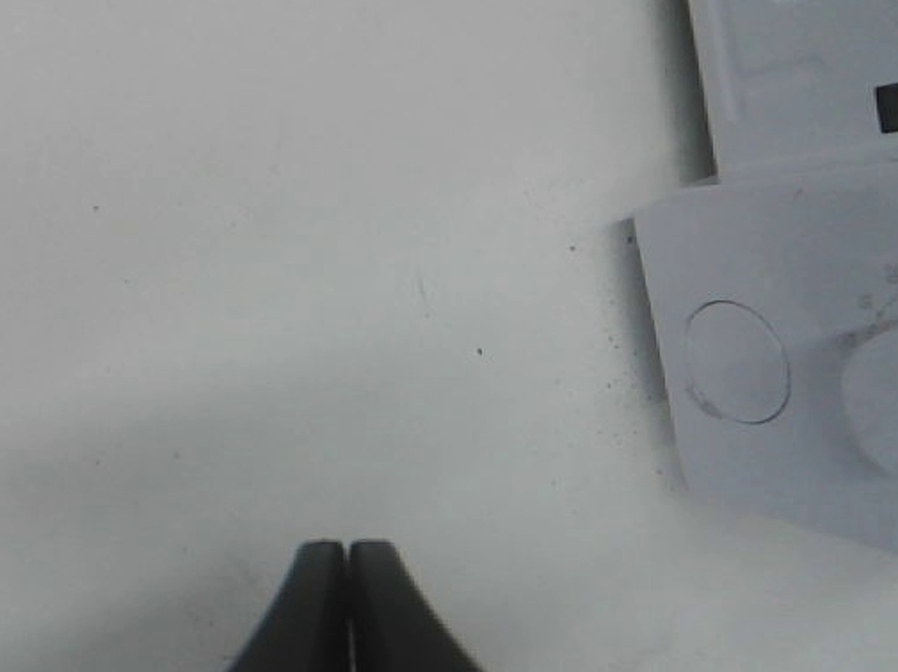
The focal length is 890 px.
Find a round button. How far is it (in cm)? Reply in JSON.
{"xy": [738, 361], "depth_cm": 23.3}
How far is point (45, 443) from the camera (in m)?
0.214
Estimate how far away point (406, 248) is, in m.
0.244
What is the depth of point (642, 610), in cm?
29.7
